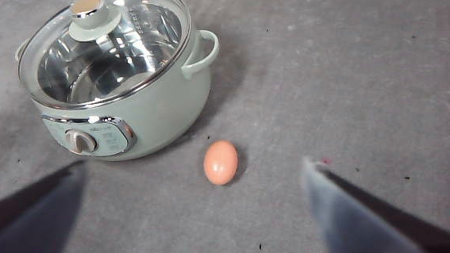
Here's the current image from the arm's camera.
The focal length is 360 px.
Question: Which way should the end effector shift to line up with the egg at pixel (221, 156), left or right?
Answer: Right

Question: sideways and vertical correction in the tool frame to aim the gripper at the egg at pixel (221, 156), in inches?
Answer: 0.9 inches to the right, then 6.0 inches down

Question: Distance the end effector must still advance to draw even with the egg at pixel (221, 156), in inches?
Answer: About 11.0 inches

